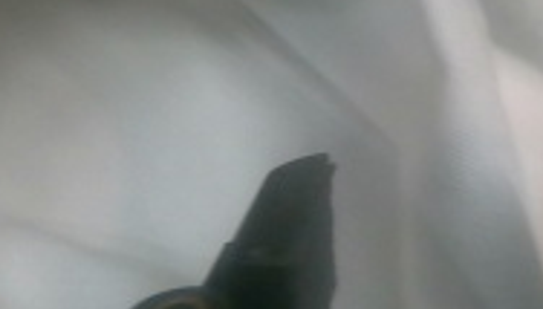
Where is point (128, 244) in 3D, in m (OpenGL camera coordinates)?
(-0.037, -0.024, -0.177)

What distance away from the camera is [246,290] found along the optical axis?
73mm

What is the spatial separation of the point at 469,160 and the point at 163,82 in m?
0.117

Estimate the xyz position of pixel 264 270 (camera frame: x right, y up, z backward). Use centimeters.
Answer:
(-0.1, -1.3, -7.3)

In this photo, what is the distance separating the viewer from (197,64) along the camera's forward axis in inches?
7.89

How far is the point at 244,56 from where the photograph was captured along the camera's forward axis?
200 mm

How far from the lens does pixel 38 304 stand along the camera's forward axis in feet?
0.556

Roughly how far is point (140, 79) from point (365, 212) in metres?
0.080

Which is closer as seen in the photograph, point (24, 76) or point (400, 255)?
point (400, 255)

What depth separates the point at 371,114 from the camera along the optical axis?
0.599 ft

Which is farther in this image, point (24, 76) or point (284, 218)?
point (24, 76)

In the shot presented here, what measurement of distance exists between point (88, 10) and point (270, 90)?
63mm

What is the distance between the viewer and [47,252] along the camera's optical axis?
0.177 m

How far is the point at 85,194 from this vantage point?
0.185 metres

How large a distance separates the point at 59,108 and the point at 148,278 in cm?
6.0

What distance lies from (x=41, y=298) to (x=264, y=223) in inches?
4.23

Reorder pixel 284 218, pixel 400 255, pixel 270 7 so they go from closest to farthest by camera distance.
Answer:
pixel 284 218, pixel 400 255, pixel 270 7

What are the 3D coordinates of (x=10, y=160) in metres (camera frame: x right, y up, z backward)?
(-0.070, -0.002, -0.189)

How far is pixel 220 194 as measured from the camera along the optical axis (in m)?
0.182

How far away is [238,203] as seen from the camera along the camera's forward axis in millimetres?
180

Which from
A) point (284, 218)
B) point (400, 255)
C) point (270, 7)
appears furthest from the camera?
point (270, 7)
